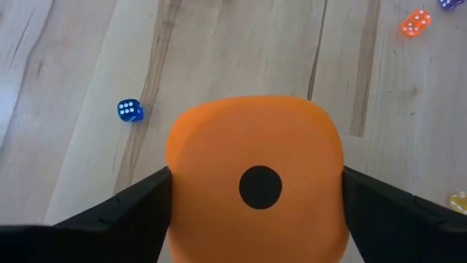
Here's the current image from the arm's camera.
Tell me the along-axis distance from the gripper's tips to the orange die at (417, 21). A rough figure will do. Roughly 10 centimetres.
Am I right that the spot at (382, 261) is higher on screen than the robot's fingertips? No.
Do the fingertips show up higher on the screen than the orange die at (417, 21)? No.
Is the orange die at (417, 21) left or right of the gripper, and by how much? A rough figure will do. 13 centimetres to the right, more or less.
